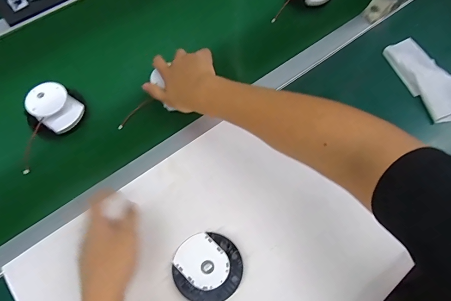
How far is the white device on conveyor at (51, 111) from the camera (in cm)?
53.4
